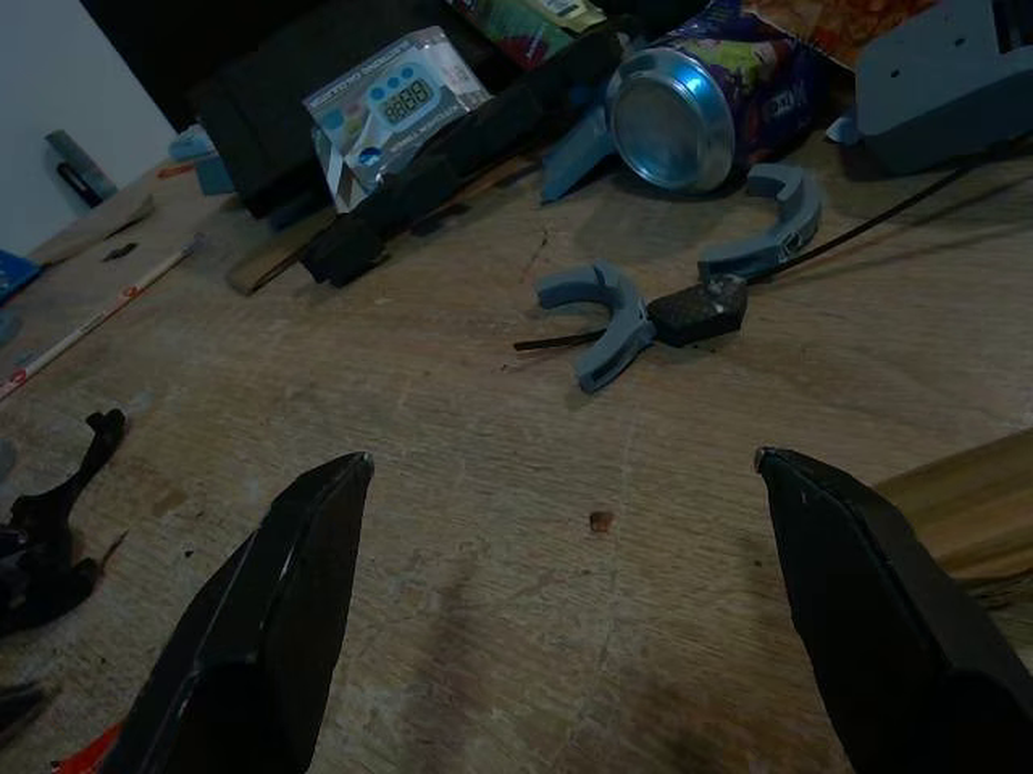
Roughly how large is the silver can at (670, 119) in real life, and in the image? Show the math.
Real size ≈ 5.2 cm
Edge pixels: (670, 47), (670, 189)
Apparent size = 189 − 47 = 142 px
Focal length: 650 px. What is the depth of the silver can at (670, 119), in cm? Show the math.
Distance from the camera = focal length × real size ÷ apparent size = 650 × 5.2 ÷ 142 = 23.8 cm
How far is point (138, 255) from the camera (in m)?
0.52
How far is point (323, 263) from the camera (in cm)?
32.4
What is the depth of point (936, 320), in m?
0.17
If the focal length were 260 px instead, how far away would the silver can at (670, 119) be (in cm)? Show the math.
Distance from the camera = focal length × real size ÷ apparent size = 260 × 5.2 ÷ 142 = 9.5 cm
